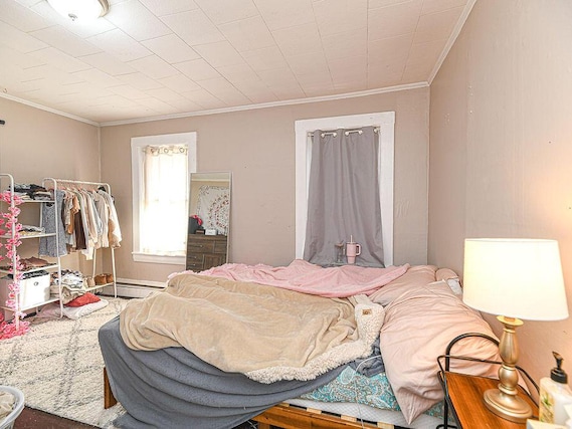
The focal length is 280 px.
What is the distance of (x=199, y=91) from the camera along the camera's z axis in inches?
118

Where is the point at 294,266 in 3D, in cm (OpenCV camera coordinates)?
(8, 53, 280)

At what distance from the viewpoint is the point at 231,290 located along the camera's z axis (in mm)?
2258

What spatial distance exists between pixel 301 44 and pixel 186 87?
55.2 inches

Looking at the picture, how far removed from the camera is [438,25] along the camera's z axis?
1.87m

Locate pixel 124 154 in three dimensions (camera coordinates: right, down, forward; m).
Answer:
(-2.35, -0.88, 4.02)

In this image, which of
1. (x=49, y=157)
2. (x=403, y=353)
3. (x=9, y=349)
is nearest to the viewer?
(x=403, y=353)

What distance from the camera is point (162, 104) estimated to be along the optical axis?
3.38 meters

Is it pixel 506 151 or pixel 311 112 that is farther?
pixel 311 112

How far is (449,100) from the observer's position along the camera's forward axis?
82.2 inches

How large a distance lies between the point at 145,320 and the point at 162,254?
2.40 metres

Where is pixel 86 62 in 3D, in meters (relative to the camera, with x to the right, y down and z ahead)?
(-1.71, -1.30, 2.39)

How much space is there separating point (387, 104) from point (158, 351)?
2955 mm

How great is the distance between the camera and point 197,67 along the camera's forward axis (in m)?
2.46

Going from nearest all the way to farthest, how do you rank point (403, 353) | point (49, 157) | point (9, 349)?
point (403, 353), point (9, 349), point (49, 157)

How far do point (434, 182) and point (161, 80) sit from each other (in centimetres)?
281

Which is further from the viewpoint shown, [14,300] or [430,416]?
[14,300]

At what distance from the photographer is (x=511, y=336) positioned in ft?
2.77

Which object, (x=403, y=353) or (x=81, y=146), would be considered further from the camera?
(x=81, y=146)

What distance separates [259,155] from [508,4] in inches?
100

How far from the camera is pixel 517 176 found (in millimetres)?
1147

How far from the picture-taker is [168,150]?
12.6 ft

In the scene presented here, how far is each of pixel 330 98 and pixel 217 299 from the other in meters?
2.42
